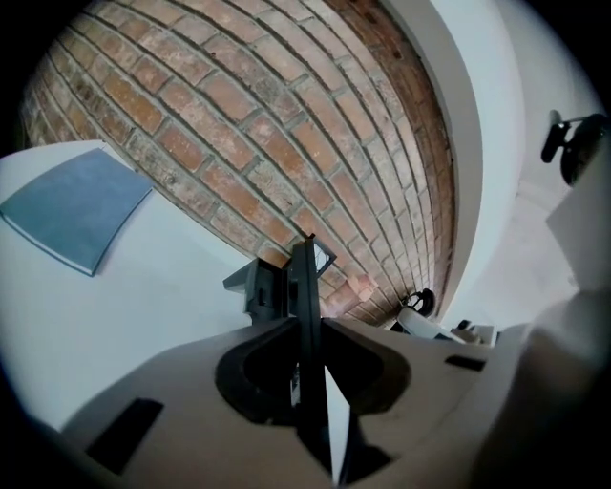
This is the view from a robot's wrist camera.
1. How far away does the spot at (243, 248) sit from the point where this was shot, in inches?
12.2 inches
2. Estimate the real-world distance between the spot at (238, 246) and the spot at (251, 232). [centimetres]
4.7 centimetres
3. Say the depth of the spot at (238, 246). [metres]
0.303 metres
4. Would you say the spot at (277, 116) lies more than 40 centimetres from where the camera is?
no
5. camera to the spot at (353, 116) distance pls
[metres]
0.228 metres
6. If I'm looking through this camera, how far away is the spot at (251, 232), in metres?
0.296 metres
